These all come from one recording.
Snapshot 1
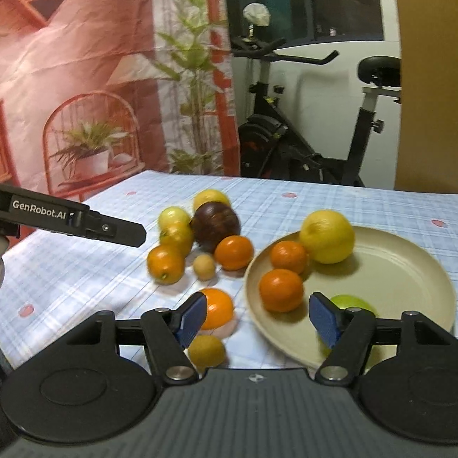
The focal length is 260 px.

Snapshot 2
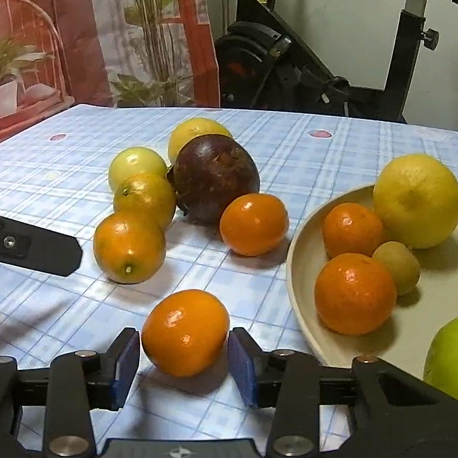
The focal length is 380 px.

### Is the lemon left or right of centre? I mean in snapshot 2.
Right.

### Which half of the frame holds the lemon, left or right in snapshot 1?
Right.

